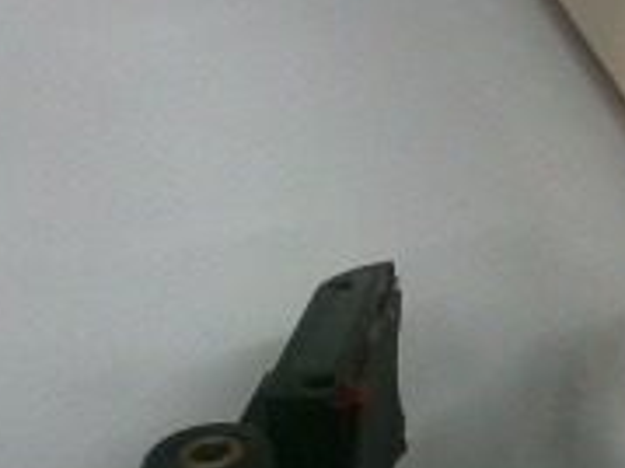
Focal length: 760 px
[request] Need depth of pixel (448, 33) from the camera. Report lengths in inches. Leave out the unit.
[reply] 7.2
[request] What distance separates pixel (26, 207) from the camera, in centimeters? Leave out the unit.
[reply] 15.0
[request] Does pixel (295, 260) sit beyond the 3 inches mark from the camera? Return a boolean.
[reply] true
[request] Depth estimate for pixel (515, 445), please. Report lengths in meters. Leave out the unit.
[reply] 0.119
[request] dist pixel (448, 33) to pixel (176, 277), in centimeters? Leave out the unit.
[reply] 8.9
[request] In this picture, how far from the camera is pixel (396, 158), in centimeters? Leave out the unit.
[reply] 15.7
